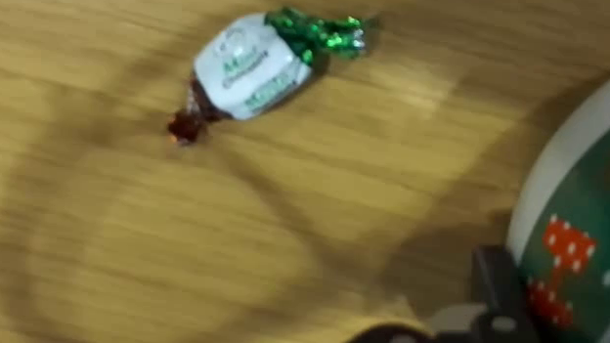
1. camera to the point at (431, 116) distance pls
18.0cm
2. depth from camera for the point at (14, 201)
19.6cm
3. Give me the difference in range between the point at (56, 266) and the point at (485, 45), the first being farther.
3.1cm
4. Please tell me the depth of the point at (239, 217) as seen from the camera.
19.5cm
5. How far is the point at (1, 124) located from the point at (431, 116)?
10.6cm
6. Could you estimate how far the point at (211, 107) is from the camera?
17.3cm
